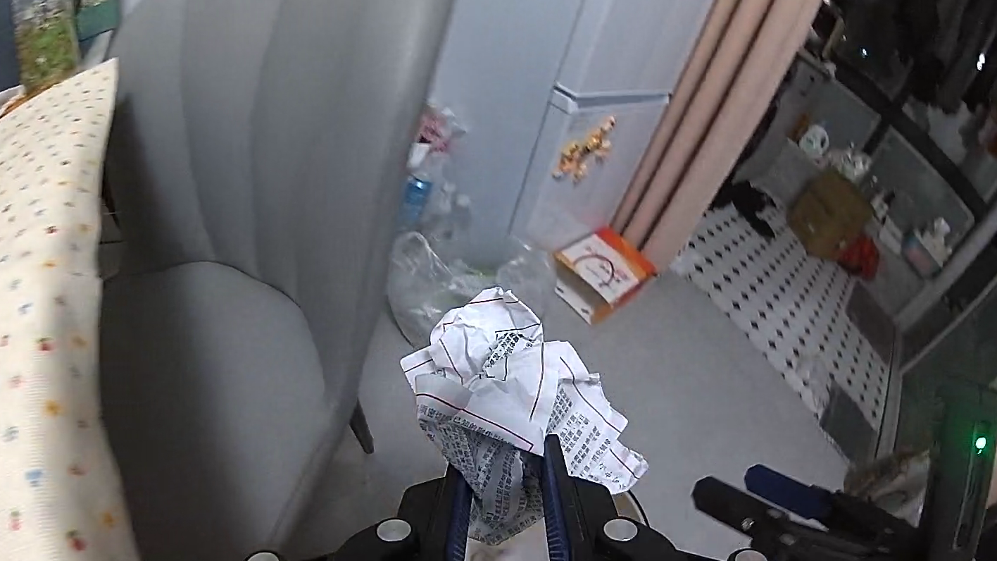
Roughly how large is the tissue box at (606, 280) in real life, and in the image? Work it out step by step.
Actual size ≈ 21.7 cm
Endpoints: (572, 245), (626, 301)
Size in the image = sqrt((626 - 572)^2 + (301 - 245)^2) = 78 px
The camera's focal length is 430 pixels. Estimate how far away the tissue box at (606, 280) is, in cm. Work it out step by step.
Depth = focal length * actual size / size in the image = 430 * 21.7 / 78 = 119.6 cm
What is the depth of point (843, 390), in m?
1.32
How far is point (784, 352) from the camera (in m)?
1.34
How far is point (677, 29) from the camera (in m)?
0.73
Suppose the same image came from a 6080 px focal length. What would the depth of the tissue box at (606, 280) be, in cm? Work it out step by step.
Depth = focal length * actual size / size in the image = 6080 * 21.7 / 78 = 1691.5 cm
